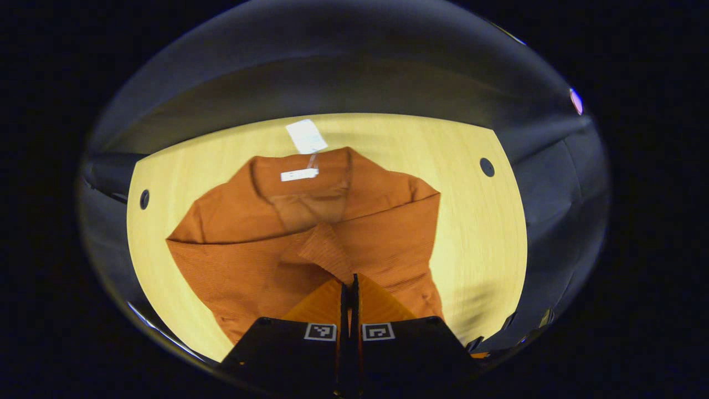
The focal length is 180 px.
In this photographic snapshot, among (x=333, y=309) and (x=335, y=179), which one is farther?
(x=335, y=179)

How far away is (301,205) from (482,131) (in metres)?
0.461

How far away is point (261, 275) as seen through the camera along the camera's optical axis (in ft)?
0.637

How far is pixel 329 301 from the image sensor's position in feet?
0.312

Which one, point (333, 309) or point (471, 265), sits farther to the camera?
point (471, 265)

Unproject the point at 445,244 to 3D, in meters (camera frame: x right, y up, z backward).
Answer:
(0.149, -0.078, -0.251)

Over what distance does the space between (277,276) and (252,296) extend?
58 millimetres

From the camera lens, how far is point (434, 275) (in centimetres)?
23.5

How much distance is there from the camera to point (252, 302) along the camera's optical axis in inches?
7.03

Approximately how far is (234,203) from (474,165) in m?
0.444

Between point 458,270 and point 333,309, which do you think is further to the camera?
point 458,270

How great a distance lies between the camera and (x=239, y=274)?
190 millimetres

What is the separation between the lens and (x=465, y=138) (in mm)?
309

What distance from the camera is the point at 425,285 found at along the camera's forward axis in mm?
217

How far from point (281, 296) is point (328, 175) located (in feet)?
0.652

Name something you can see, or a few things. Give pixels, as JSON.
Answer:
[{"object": "collar", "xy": [302, 177]}]

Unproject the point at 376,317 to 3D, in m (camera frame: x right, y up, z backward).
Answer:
(0.013, -0.072, -0.077)

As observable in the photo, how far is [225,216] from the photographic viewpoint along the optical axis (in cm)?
21.8
